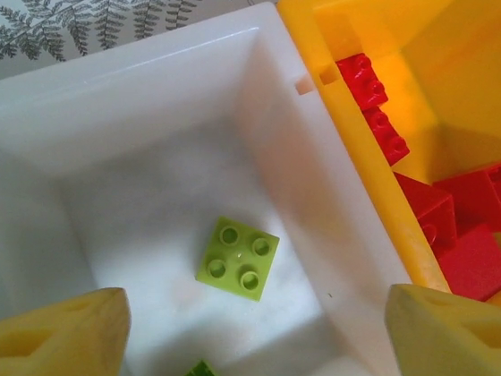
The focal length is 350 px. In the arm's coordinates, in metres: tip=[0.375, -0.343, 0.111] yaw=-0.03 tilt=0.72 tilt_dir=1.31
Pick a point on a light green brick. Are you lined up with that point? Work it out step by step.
Light green brick: at (239, 259)
Going straight down, the gripper lands at: (227, 285)
Gap right in the image ≈ 0.006 m
Gap up in the image ≈ 0.011 m
Image right, in the arm's axes = (cos(yaw), sin(yaw)) = (cos(-0.03), sin(-0.03)) = (1.000, -0.030)
Image up, in the arm's axes = (-sin(yaw), cos(yaw)) = (0.030, 1.000)
Move = gap right × image right + gap up × image up = 0.006 × (1.000, -0.030) + 0.011 × (0.030, 1.000) = (0.006, 0.011) m
Target = tip + move = (0.375, -0.343) + (0.006, 0.011) = (0.381, -0.332) m
Distance to move = √(0.006² + 0.011²) = 0.013 m
Lined up (within 0.02 m)? 0.013 < 0.02, so yes
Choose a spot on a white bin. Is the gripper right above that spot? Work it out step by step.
White bin: at (140, 93)
Going straight down, the gripper lands at: (227, 285)
Gap right in the image ≈ -0.037 m
Gap up in the image ≈ 0.071 m
Image right, in the arm's axes = (cos(yaw), sin(yaw)) = (cos(-0.03), sin(-0.03)) = (1.000, -0.030)
Image up, in the arm's axes = (-sin(yaw), cos(yaw)) = (0.030, 1.000)
Move = gap right × image right + gap up × image up = -0.037 × (1.000, -0.030) + 0.071 × (0.030, 1.000) = (-0.035, 0.072) m
Target = tip + move = (0.375, -0.343) + (-0.035, 0.072) = (0.340, -0.271) m
Distance to move = √((-0.035)² + 0.072²) = 0.080 m
Lined up (within 0.02 m)? 0.080 ≥ 0.02, so no
